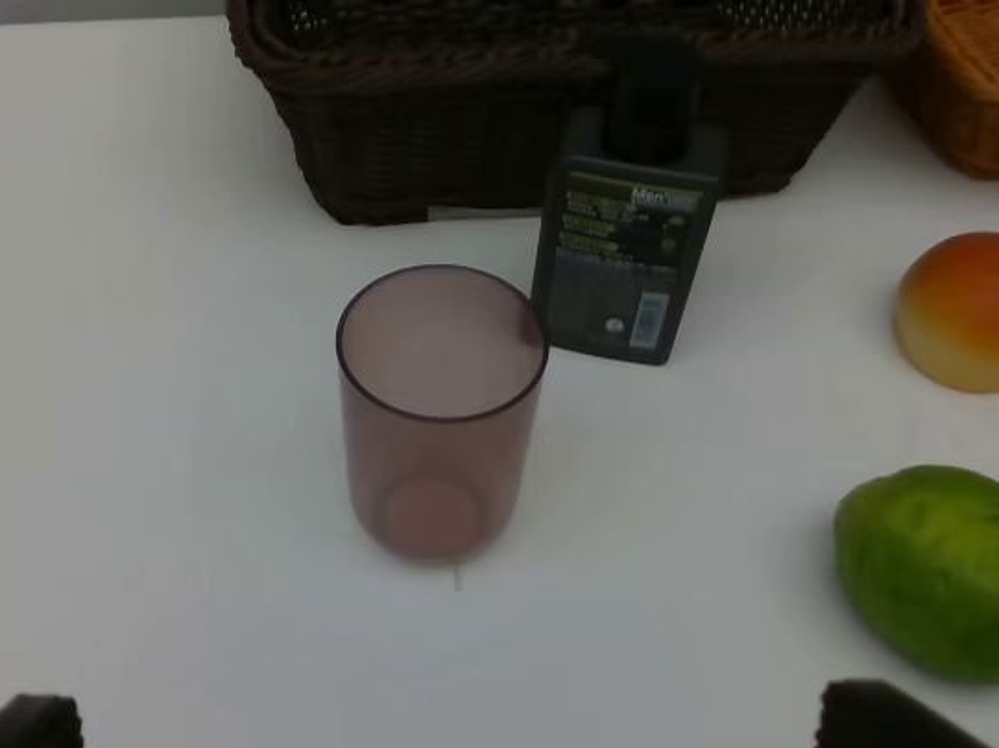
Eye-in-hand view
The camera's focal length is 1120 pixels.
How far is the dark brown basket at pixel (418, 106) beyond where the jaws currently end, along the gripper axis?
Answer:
In the pointing direction, the distance still to close between the jaws and the dark brown basket at pixel (418, 106) is 38.1 cm.
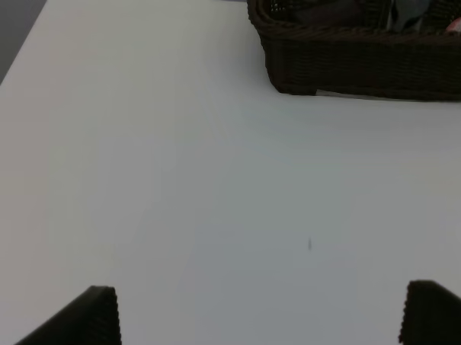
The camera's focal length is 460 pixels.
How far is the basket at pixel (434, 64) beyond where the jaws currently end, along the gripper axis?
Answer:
In the pointing direction, the distance still to close between the jaws and the basket at pixel (434, 64) is 38.0 cm.
